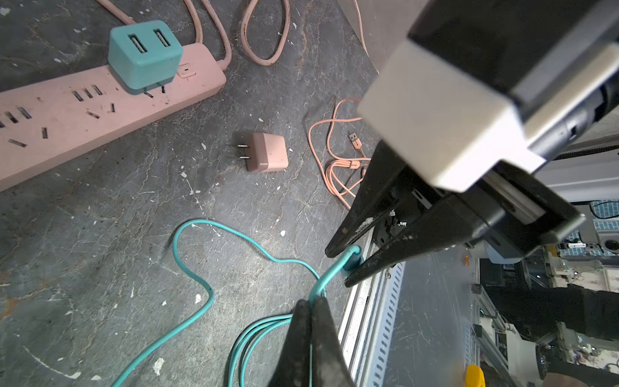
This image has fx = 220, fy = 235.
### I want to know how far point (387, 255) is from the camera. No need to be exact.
12 cm, roughly.

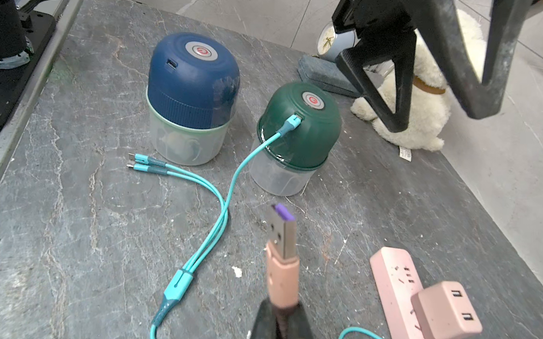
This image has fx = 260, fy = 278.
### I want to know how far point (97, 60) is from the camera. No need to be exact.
35 cm, roughly.

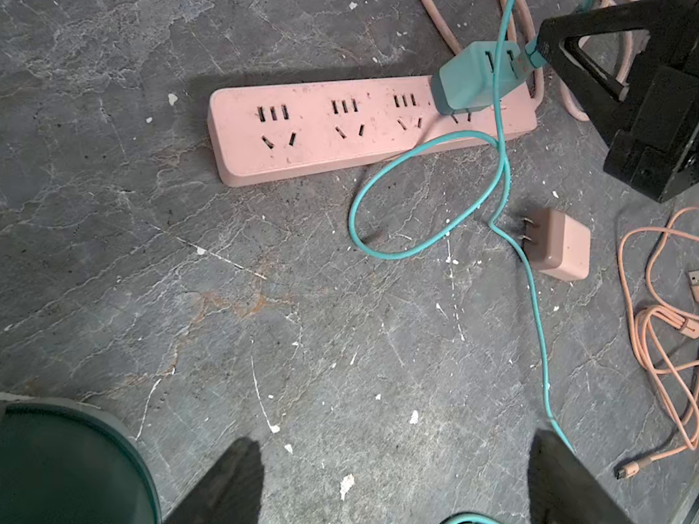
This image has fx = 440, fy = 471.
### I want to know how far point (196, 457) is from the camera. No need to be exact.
22 cm, roughly.

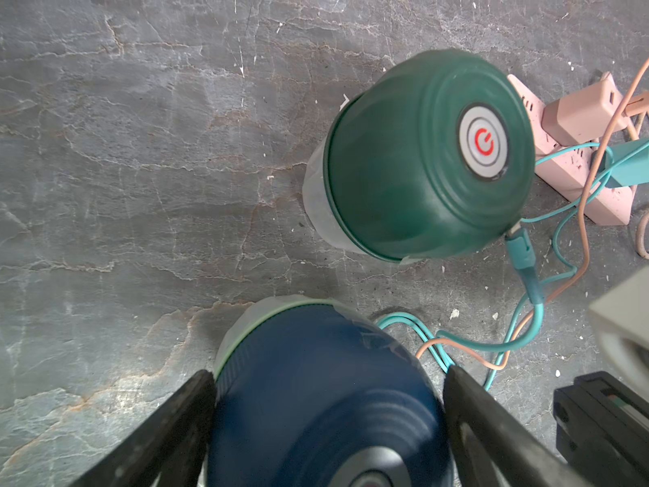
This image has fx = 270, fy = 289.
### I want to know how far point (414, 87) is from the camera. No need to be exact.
10 cm, roughly.

